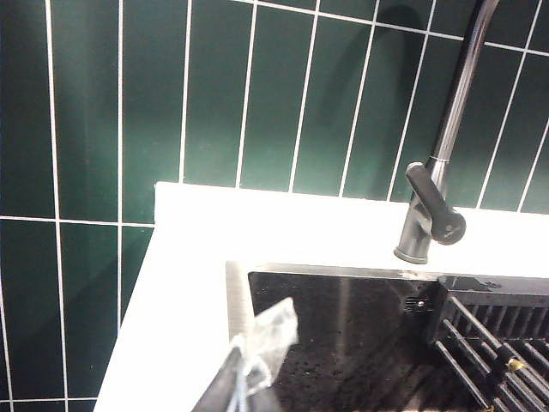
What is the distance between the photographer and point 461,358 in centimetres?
45.8

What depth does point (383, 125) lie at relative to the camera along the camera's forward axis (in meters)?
0.553

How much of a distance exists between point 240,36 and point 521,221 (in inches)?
20.47

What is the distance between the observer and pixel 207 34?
48.0cm

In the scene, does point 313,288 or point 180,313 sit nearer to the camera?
point 180,313

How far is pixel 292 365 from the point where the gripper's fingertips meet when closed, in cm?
41.9

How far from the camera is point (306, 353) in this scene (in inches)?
18.92

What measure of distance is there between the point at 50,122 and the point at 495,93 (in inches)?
23.81

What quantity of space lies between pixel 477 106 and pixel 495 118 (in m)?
0.037

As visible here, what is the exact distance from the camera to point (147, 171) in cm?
52.9

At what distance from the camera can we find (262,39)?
1.609 ft

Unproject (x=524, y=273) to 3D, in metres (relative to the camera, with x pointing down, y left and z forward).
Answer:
(0.095, -0.346, 0.558)

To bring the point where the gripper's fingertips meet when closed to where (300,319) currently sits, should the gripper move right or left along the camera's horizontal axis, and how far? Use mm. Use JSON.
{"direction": "right", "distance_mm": 31}

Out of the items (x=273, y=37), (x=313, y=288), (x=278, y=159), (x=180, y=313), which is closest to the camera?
(x=180, y=313)

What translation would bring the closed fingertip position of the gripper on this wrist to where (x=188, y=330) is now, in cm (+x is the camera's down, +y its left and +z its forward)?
(6.6, 6.9, 23.2)

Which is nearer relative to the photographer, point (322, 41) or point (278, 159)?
point (322, 41)

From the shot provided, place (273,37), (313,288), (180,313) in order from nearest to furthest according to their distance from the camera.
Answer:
(180,313)
(313,288)
(273,37)

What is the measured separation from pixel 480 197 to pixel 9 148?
675 millimetres

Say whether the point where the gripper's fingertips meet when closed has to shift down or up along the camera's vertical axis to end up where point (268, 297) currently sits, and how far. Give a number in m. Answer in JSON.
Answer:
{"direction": "down", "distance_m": 0.066}

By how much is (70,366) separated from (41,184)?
0.287m

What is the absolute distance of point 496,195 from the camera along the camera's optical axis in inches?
24.53

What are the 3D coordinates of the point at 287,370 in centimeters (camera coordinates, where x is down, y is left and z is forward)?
(20.2, -0.7, 48.4)

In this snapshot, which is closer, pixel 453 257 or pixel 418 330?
pixel 418 330

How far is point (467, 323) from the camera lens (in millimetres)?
471

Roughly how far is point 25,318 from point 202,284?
342mm

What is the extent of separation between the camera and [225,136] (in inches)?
20.76

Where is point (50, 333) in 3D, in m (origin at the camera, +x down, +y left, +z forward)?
(0.186, 0.341, 0.576)
